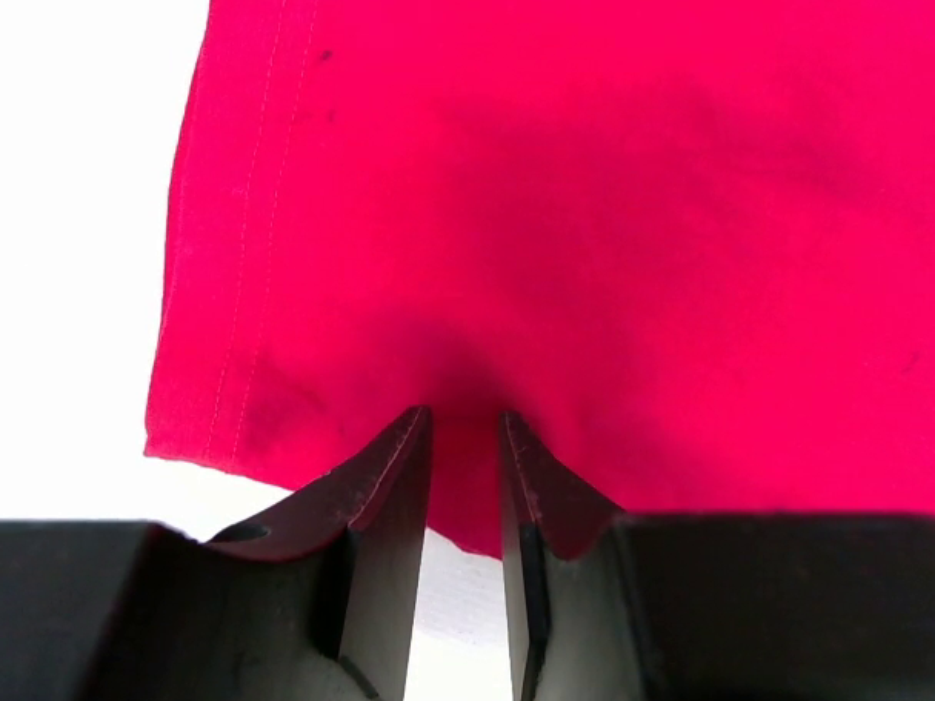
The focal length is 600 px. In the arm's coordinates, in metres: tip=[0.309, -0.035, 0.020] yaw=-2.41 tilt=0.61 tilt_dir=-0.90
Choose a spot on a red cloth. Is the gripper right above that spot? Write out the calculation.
Red cloth: at (662, 215)
Spot straight below the gripper: (463, 412)
Offset right in the picture ≈ 0.046 m
Offset up in the picture ≈ 0.050 m
Picture right, in the arm's axes = (cos(yaw), sin(yaw)) = (cos(-2.41), sin(-2.41)) = (-0.744, -0.668)
Picture up, in the arm's axes = (-sin(yaw), cos(yaw)) = (0.668, -0.744)
Move = offset right × picture right + offset up × picture up = 0.046 × (-0.744, -0.668) + 0.050 × (0.668, -0.744) = (-0.001, -0.068) m
New position = tip + move = (0.309, -0.035) + (-0.001, -0.068) = (0.308, -0.103) m
Length of the move = √((-0.001)² + (-0.068)²) = 0.068 m
Lined up (within 0.02 m)? 0.068 ≥ 0.02, so no
